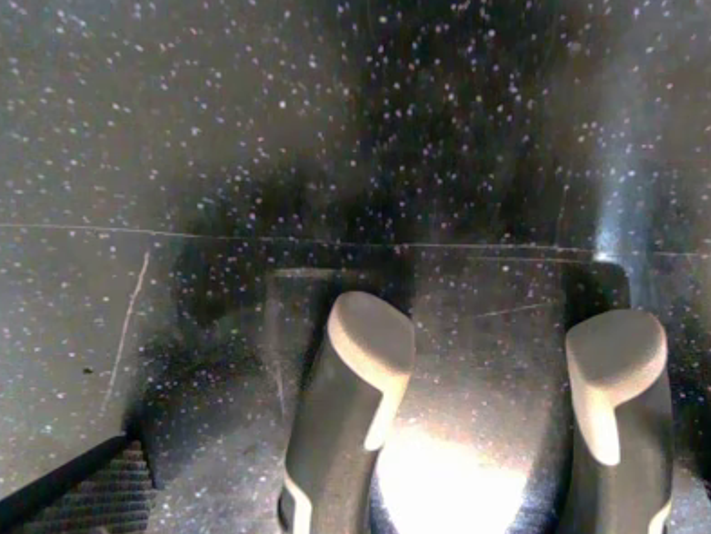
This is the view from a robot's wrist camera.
1. Depth reading at point x=94, y=236?
[A] 18.4 centimeters
[B] 8.4 centimeters
B
2. How far does point x=53, y=502 sit from point x=626, y=239?
[A] 8.6 centimeters
[B] 5.0 centimeters
A
3. Please verify whether the lens is less than 4 centimeters from point x=29, y=346.
[A] No
[B] Yes
A
4. Which has the larger depth value, point x=436, y=516 or point x=156, y=113?
[A] point x=156, y=113
[B] point x=436, y=516
B
5. Please compute the straight-line distance between point x=29, y=346 and point x=156, y=113.
[A] 7.9 centimeters
[B] 4.2 centimeters
B
6. Depth reading at point x=67, y=35?
[A] 7.3 centimeters
[B] 13.1 centimeters
A
